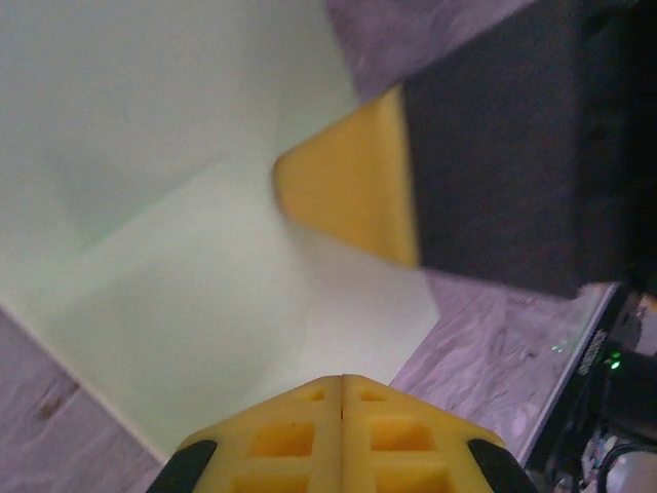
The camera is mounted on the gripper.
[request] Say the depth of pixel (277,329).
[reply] 109 mm
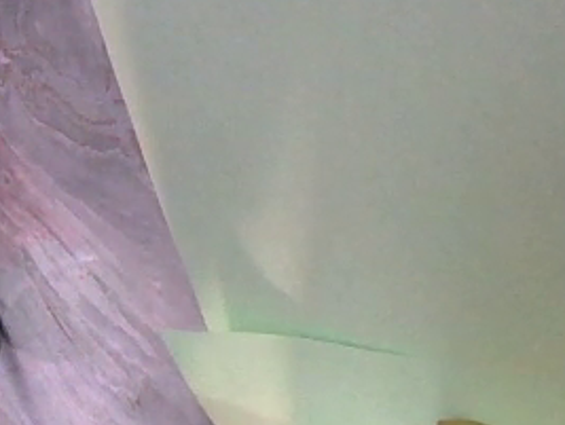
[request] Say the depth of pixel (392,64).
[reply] 80 mm
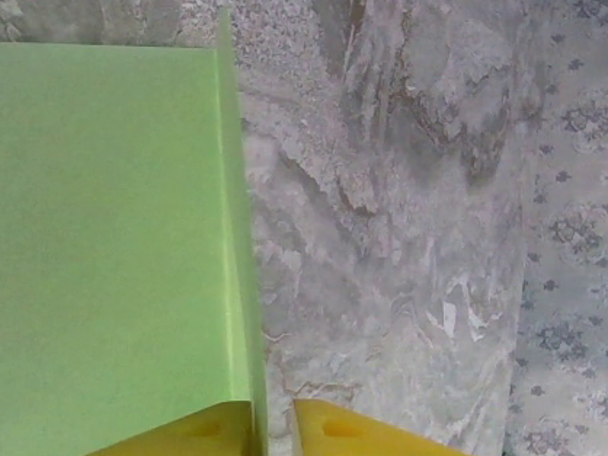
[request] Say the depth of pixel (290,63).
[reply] 181 mm
